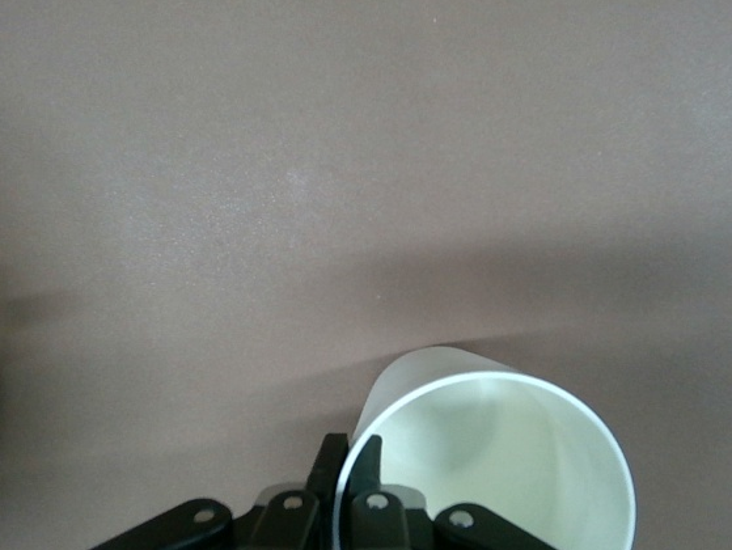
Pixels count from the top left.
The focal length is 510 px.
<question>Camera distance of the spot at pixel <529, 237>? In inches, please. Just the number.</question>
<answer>7.9</answer>
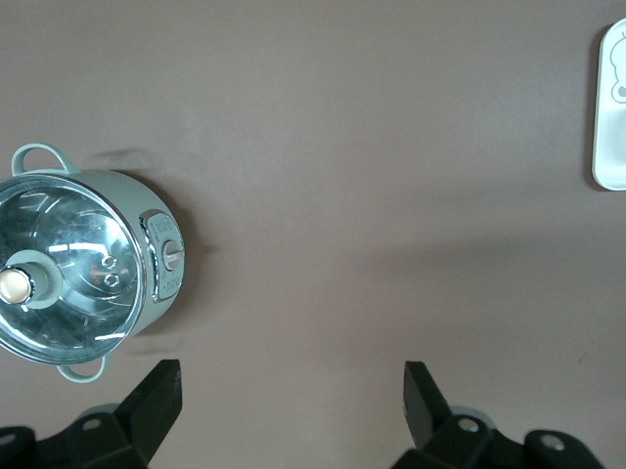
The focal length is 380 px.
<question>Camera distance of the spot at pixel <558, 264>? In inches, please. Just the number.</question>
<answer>21.8</answer>
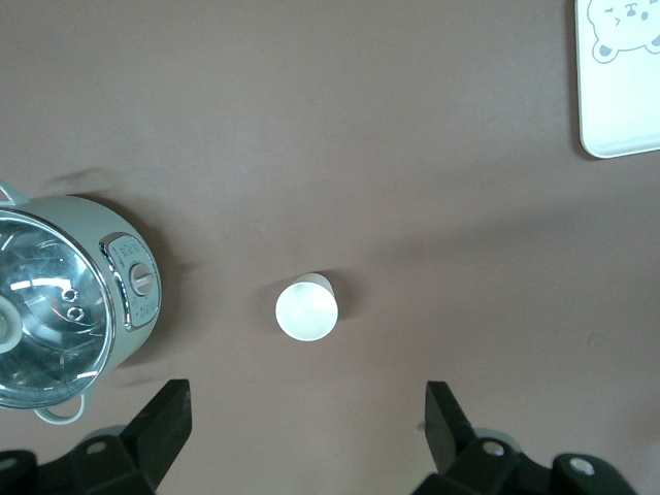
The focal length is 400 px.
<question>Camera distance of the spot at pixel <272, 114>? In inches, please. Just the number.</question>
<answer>20.8</answer>
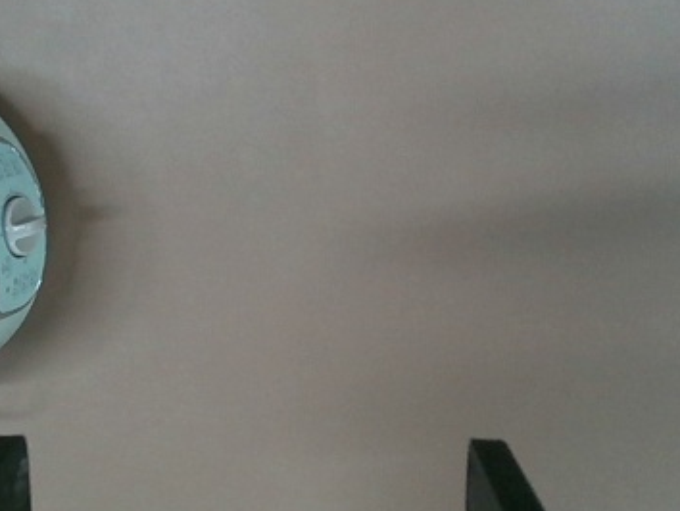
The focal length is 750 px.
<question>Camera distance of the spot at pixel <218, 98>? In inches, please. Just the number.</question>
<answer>21.4</answer>
